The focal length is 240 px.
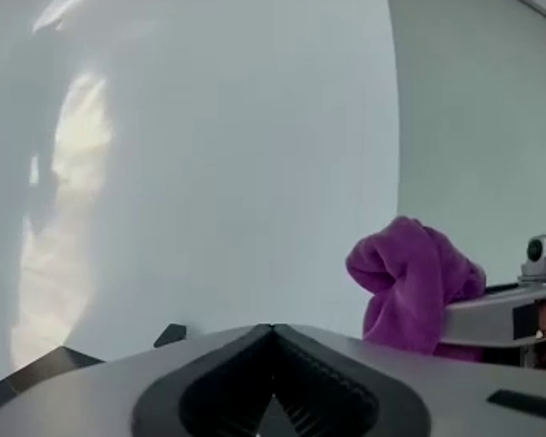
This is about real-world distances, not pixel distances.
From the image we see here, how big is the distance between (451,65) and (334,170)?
73.1 cm

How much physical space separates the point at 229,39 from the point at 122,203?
1.735 ft

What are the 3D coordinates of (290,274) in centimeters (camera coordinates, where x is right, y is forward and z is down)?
(4.2, 56.8, 13.2)

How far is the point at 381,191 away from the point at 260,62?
1.506 feet

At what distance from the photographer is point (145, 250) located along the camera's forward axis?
0.570 metres

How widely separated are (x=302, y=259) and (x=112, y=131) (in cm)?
60.5

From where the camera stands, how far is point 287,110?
572 mm

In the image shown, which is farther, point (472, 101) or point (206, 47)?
point (472, 101)

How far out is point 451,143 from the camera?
28.46 inches

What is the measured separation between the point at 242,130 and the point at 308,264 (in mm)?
362

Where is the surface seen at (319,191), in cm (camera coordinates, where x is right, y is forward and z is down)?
(11.2, 57.1, -6.3)

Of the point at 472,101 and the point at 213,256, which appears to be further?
the point at 472,101

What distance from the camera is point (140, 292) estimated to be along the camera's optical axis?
22.42 inches

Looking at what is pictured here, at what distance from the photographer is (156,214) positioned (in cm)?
57.0

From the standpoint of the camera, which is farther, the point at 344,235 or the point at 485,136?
the point at 485,136

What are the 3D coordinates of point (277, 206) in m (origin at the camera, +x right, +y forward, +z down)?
(0.011, 0.570, -0.028)

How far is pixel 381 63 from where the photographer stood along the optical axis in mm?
577

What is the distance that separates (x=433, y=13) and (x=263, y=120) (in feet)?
3.059

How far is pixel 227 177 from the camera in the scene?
57.1 cm

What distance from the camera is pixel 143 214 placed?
571 mm

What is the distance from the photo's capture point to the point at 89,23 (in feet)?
1.876
